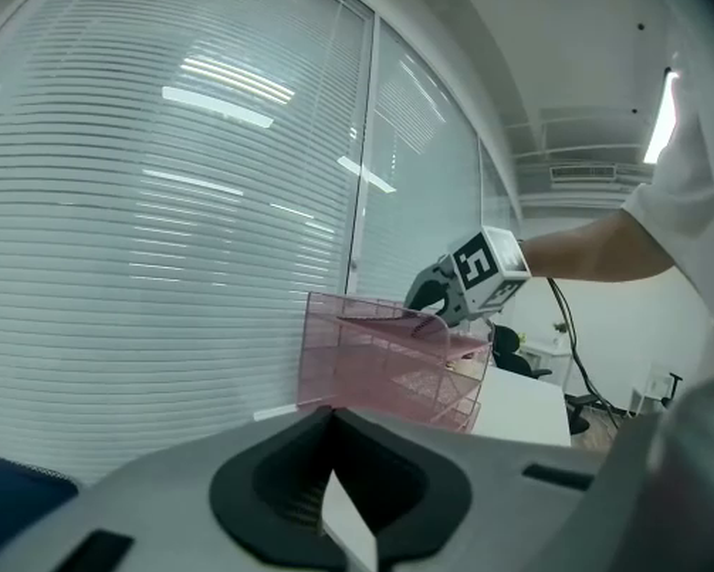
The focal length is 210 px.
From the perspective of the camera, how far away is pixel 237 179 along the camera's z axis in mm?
374

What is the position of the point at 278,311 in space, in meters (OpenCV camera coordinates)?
(-0.174, 0.056, 0.455)

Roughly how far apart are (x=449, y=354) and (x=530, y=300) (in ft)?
11.785

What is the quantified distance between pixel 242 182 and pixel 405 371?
0.453m

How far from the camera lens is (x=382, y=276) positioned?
0.687 meters

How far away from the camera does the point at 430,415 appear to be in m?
0.227

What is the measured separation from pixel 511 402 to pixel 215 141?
45.63 inches

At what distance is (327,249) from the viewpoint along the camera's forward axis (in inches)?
21.04

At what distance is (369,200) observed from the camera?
2.049ft

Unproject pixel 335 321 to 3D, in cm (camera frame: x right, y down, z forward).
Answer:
(-3.9, 6.5, 38.7)

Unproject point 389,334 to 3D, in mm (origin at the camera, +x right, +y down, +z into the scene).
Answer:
(46, 66, 290)

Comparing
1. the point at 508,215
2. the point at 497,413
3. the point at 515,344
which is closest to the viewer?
the point at 497,413

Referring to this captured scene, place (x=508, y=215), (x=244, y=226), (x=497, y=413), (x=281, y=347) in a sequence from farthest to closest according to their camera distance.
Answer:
(x=508, y=215)
(x=497, y=413)
(x=281, y=347)
(x=244, y=226)

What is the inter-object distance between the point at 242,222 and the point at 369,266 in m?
0.375

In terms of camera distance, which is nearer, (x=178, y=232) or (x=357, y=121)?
(x=178, y=232)

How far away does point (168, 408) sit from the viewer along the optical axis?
0.287 metres

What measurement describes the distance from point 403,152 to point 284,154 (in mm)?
486

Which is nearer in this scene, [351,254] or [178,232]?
[178,232]

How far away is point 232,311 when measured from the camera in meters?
0.385

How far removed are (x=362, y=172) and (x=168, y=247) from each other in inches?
20.39

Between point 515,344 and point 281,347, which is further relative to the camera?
point 515,344

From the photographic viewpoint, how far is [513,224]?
2.427 metres

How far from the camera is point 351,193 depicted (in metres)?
0.573
